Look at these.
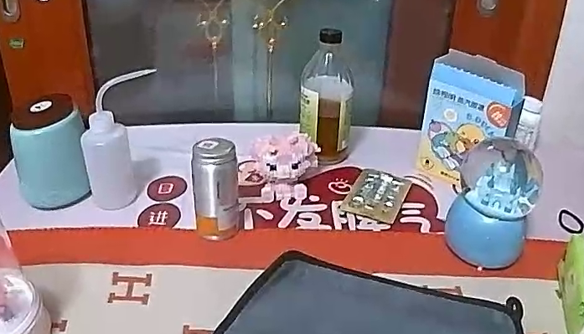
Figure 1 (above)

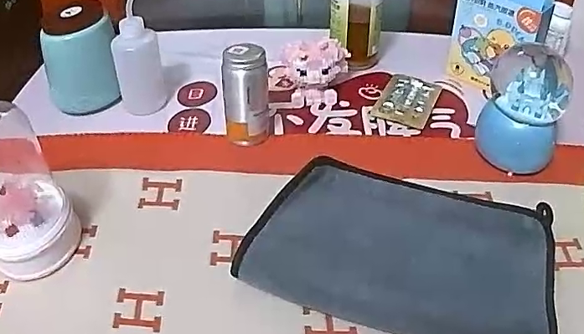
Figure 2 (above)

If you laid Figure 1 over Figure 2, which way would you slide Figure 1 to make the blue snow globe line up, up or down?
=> Up
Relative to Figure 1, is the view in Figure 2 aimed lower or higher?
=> Lower
